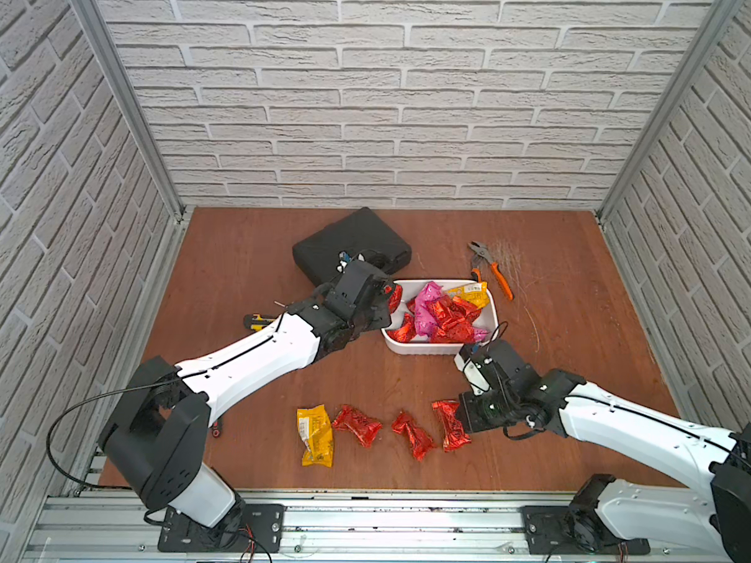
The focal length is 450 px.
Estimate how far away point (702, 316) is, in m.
0.91
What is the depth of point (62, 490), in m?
0.82
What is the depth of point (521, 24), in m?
0.89
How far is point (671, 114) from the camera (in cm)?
99.8
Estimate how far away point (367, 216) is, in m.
1.16
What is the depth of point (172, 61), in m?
0.95
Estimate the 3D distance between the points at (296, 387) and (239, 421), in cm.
12.4
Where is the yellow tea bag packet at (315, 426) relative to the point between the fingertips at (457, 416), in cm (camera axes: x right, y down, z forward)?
-26.3, 0.4, -3.8
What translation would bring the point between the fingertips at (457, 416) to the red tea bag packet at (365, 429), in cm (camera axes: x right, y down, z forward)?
-17.3, 1.7, -2.3
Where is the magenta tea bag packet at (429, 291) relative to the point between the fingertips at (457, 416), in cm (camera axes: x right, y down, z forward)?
-3.4, -22.5, 13.1
